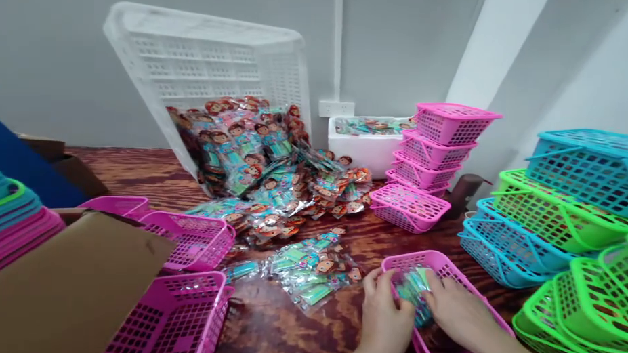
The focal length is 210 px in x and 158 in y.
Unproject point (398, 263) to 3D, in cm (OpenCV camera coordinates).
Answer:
(17.4, 23.8, 39.2)

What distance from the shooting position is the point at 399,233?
564 millimetres

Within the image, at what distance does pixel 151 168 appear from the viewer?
1069mm

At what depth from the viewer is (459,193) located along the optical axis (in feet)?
1.773

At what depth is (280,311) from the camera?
0.386 m

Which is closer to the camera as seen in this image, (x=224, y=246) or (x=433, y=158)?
(x=224, y=246)

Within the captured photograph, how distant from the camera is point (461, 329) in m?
0.229

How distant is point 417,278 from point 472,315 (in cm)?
12.3

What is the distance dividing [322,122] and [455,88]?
0.670m

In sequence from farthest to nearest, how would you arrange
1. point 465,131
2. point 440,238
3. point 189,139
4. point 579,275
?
point 189,139
point 440,238
point 465,131
point 579,275

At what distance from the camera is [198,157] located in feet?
2.210

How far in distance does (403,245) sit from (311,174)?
1.273 ft

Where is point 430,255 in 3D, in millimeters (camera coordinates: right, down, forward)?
(245, 219, 392)

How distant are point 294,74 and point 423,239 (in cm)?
79.2

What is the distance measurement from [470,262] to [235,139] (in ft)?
2.706

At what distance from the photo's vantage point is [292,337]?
0.339 m

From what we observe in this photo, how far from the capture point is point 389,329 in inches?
9.13

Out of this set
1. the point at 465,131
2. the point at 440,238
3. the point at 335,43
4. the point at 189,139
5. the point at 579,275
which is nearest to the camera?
the point at 579,275

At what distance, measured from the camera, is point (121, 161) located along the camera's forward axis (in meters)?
1.136

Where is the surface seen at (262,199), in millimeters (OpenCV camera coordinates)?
(-151, 97, 671)

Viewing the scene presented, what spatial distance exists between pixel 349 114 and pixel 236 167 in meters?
0.663

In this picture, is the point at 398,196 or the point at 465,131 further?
the point at 398,196

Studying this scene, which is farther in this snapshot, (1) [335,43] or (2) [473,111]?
(1) [335,43]
